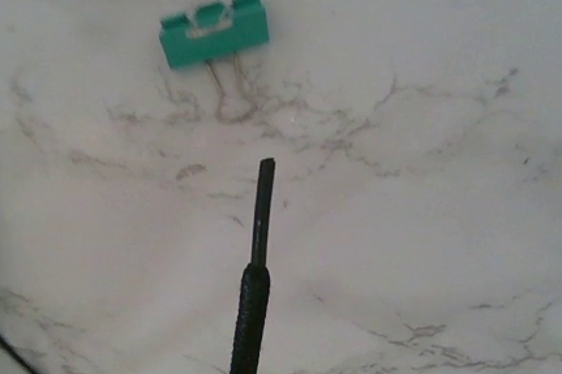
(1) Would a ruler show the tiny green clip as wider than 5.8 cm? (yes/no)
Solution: no
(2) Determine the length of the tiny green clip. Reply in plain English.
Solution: The longest side of the tiny green clip is approximately 5.2 cm.
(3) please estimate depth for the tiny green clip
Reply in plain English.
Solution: The tiny green clip appears at a camera distance of 23.7 cm.
